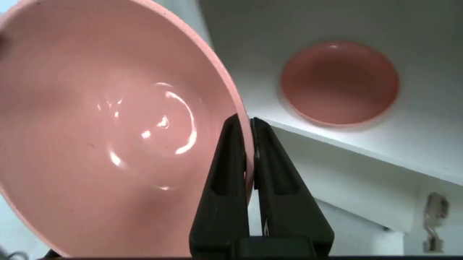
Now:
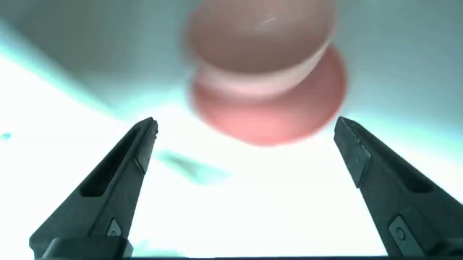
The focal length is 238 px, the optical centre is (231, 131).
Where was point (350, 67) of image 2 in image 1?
[401, 78]
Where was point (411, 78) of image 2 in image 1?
[449, 90]
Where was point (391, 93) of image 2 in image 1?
[432, 99]
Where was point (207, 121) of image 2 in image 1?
[289, 105]
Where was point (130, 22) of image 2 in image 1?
[226, 27]
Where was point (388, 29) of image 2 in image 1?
[435, 52]
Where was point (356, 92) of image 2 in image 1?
[404, 96]
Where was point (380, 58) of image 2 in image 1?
[426, 73]
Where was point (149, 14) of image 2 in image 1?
[241, 22]
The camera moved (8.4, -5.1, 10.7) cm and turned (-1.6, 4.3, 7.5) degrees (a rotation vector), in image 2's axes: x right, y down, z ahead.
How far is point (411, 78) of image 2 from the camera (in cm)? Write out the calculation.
Match in image 1: (449, 90)
Lens distortion: small
Corrected for the turn = (449, 90) rotated by (1.6, -4.3, -7.5) degrees = (412, 60)
Parallax in y = 60 − 78 = -18 px
Pixels from centre = 60 − 131 = -71 px
Depth = (focal length × move down − pixels from centre × move ahead) / parallax = (238 × (-5.1) − (-71) × 10.7) / (-18) = (-1213.8 − (-759.7)) / (-18) = -454.1 / (-18) = 25.2 cm
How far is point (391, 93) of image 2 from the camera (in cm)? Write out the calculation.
Match in image 1: (432, 99)
Lens distortion: small
Corrected for the turn = (432, 99) rotated by (1.6, -4.3, -7.5) degrees = (398, 71)
Parallax in y = 71 − 93 = -22 px
Pixels from centre = 71 − 131 = -60 px
Depth = (focal length × move down − pixels from centre × move ahead) / parallax = (238 × (-5.1) − (-60) × 10.7) / (-22) = (-1213.8 − (-642)) / (-22) = -571.8 / (-22) = 26.0 cm
